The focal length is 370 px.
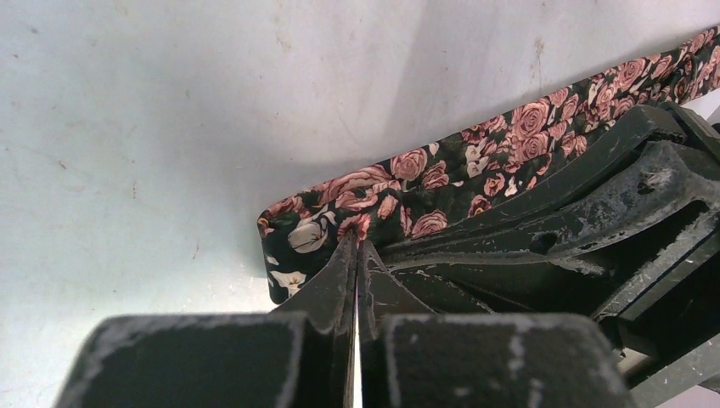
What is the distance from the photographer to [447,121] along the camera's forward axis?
0.195 m

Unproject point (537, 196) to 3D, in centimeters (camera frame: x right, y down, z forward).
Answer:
(6.4, -0.3, 13.4)

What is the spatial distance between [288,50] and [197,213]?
0.227 ft

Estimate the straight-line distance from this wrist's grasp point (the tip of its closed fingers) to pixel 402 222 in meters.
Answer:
0.031

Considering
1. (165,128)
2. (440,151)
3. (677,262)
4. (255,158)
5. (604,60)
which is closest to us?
(677,262)

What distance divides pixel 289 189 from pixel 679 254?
0.425 feet

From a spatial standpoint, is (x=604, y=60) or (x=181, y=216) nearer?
(x=181, y=216)

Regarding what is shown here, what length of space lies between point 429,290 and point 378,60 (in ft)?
0.332

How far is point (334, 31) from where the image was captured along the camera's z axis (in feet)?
0.478

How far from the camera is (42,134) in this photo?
0.103 meters

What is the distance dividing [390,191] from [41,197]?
0.406ft

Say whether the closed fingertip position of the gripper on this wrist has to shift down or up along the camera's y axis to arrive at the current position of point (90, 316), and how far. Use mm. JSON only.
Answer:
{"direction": "down", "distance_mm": 20}

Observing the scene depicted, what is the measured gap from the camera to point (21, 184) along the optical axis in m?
0.103

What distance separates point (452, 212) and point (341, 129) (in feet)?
0.257

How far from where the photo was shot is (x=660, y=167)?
3.73 inches

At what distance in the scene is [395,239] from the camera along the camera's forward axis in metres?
0.165

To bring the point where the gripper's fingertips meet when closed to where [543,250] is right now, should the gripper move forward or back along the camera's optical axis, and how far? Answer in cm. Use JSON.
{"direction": "back", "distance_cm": 3.5}

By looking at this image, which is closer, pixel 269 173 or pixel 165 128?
pixel 165 128

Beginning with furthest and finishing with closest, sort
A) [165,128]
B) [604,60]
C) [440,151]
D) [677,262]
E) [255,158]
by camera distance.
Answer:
1. [604,60]
2. [440,151]
3. [255,158]
4. [165,128]
5. [677,262]

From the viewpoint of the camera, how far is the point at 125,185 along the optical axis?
0.117 meters

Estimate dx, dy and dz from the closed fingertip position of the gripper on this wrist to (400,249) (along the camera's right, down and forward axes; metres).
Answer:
(0.018, 0.001, 0.005)

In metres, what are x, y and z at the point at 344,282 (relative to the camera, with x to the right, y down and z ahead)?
(-0.005, 0.021, 0.097)

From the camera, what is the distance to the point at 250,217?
145 mm

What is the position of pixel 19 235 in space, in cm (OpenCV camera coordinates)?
(-10.0, 0.9, 10.5)

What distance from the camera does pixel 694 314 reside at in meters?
0.110

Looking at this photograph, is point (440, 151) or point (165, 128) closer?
point (165, 128)
